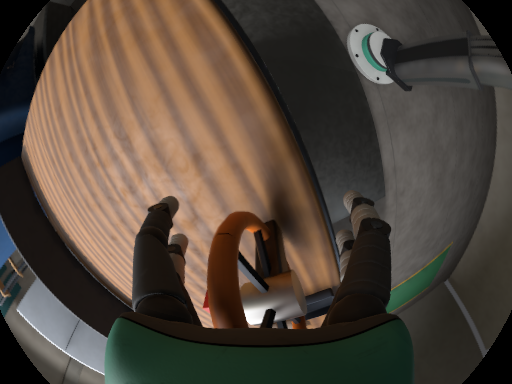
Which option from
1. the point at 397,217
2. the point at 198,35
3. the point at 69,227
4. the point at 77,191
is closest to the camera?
the point at 198,35

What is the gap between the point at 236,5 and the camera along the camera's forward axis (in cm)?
60.5

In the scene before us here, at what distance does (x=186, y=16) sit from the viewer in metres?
0.131

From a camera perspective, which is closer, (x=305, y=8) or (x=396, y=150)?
(x=305, y=8)

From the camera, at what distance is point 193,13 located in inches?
5.11

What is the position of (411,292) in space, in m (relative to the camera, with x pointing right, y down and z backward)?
(3.860, 2.495, -2.397)

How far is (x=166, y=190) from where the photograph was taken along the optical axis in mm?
251

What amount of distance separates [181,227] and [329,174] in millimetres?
1087

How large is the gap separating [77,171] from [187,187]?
303mm

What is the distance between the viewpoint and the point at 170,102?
19.2 cm

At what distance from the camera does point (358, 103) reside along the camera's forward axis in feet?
2.935

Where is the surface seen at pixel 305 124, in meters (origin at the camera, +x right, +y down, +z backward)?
(0.312, -0.425, -0.981)

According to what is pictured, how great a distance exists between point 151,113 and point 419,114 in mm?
1789

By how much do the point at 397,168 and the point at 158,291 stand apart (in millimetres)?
1649

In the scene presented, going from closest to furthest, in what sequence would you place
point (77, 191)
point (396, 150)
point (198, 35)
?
point (198, 35), point (77, 191), point (396, 150)

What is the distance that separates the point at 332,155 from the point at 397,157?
65.9cm

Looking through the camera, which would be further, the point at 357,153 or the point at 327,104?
the point at 357,153

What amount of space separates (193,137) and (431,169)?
2.104 meters

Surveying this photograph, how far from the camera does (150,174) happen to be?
23.8cm

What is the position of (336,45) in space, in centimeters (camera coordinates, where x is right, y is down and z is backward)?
(52.3, -95.2, -72.2)

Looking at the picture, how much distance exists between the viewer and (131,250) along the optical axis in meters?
0.324

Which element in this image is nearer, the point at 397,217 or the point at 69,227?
the point at 69,227

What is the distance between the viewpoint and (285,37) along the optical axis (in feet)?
2.380
